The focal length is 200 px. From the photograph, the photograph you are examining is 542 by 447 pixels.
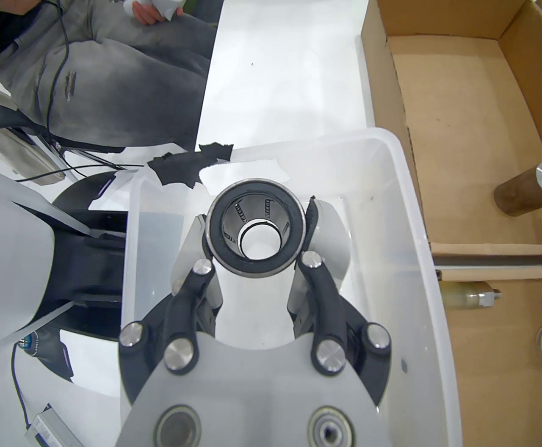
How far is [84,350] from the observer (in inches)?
17.62

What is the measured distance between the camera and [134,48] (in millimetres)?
410

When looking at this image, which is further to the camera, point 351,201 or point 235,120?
point 235,120

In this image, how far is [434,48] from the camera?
24.8 centimetres

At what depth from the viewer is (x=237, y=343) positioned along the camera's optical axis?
0.20 m

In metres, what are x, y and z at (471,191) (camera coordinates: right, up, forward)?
(0.224, 0.026, 0.199)

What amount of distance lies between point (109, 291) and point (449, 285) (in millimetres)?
682

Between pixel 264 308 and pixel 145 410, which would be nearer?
pixel 145 410

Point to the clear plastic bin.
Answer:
(402,177)

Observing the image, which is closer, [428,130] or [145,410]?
[145,410]

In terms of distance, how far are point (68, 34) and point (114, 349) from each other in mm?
706

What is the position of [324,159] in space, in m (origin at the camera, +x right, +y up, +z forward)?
(0.049, 0.045, 0.158)

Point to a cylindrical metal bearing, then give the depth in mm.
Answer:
[254, 189], 108 mm

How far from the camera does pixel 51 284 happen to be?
0.43 meters

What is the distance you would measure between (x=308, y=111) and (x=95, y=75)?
1.455 feet

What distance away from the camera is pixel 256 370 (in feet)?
0.18

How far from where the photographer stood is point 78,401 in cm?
72.0

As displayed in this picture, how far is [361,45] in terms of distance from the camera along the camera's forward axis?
0.27 metres

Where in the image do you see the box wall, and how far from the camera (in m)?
[381, 84], 0.211 m

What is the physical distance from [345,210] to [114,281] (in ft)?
1.97
